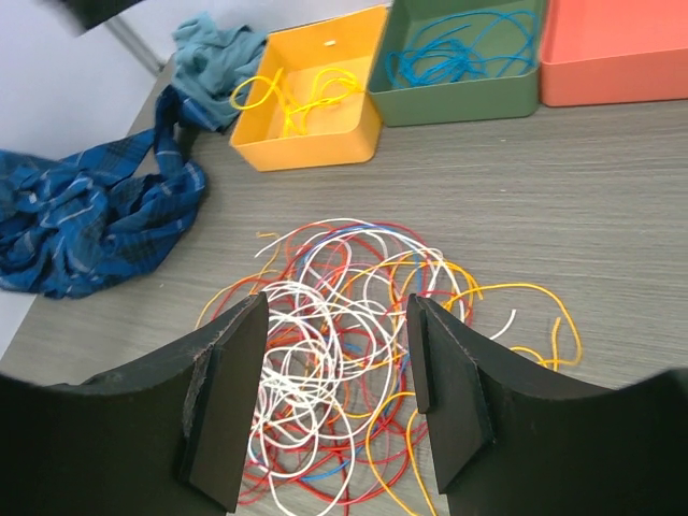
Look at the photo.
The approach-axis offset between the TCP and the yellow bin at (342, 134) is thirteen inches.
